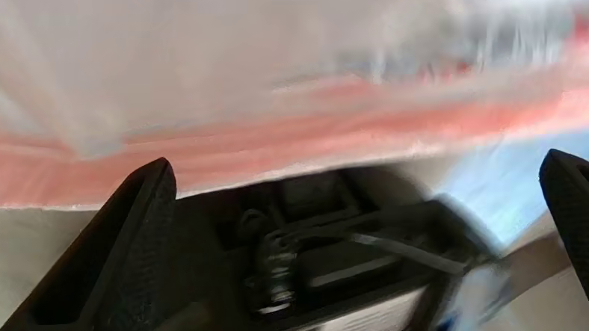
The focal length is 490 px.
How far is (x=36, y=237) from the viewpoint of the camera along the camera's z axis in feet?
1.581

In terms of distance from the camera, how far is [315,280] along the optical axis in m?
0.364

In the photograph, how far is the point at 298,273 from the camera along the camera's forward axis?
14.45 inches

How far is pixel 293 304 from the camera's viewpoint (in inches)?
14.34
